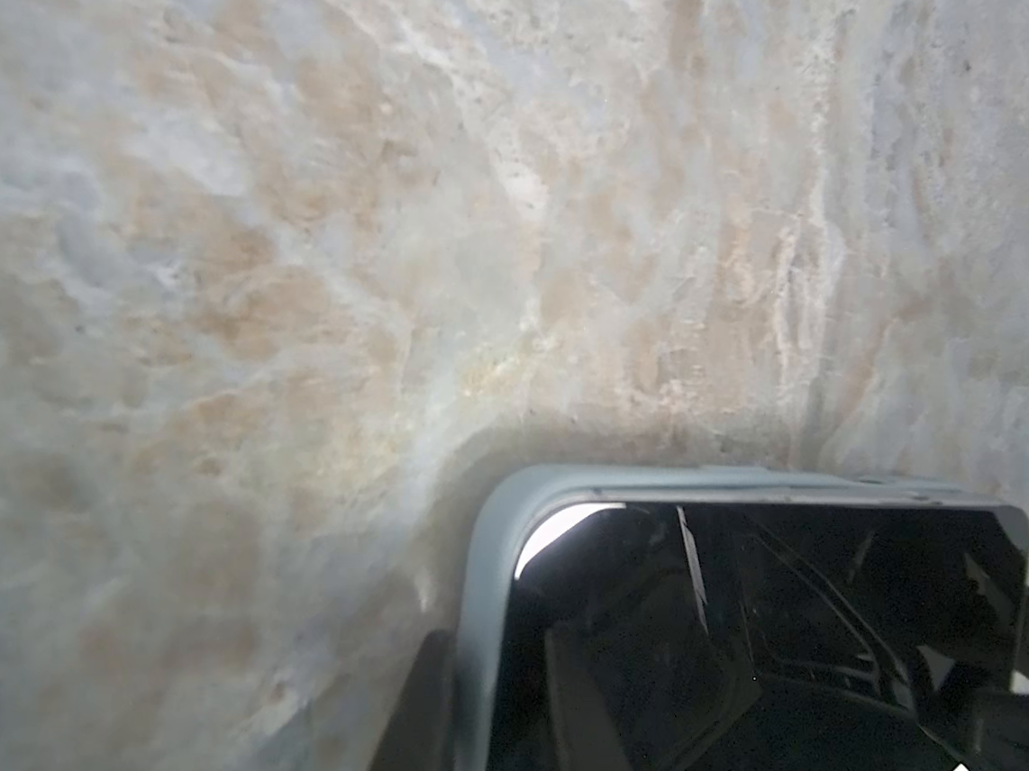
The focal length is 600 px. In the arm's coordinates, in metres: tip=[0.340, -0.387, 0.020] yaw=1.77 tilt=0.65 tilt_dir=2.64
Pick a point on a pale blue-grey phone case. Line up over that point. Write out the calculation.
Pale blue-grey phone case: at (494, 556)
Spot straight below the gripper: (489, 664)
Offset right in the picture ~ 0.001 m
Offset up in the picture ~ 0.015 m
Picture right, in the arm's axes = (cos(yaw), sin(yaw)) = (cos(1.77), sin(1.77)) = (-0.198, 0.980)
Picture up, in the arm's axes = (-sin(yaw), cos(yaw)) = (-0.980, -0.198)
Move = offset right * picture right + offset up * picture up = 0.001 * (-0.198, 0.980) + 0.015 * (-0.980, -0.198) = (-0.015, -0.002) m
New position = tip + move = (0.340, -0.387) + (-0.015, -0.002) = (0.325, -0.389) m
Length of the move = sqrt((-0.015)**2 + (-0.002)**2) = 0.015 m
Lined up before the move (within 0.02 m)? 0.015 < 0.02, so yes
